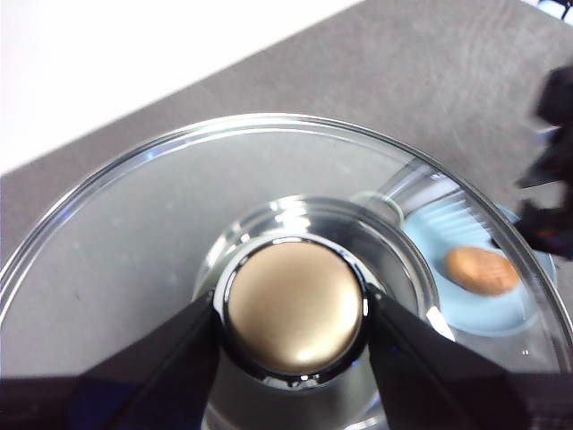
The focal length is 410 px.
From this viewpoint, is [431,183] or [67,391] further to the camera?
[431,183]

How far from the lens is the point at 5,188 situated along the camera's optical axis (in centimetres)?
67.5

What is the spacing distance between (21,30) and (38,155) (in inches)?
8.60

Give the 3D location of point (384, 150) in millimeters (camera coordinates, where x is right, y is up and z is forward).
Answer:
(46, 33, 207)

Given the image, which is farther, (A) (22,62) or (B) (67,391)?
(A) (22,62)

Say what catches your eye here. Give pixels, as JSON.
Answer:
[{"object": "lid", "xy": [135, 234]}]

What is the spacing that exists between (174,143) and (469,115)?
666mm

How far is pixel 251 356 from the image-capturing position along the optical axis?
10.1cm

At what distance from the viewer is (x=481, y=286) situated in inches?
19.72

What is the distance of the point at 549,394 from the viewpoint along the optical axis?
54 millimetres

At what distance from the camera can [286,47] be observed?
862mm

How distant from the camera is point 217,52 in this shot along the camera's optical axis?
0.794 m

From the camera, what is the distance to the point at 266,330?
102 mm

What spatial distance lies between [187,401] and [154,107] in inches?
29.87

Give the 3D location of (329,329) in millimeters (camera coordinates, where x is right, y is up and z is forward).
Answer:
(9, -29, 102)

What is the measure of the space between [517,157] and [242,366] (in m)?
0.699

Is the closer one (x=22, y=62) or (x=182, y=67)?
(x=22, y=62)

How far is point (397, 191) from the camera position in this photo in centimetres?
21.1
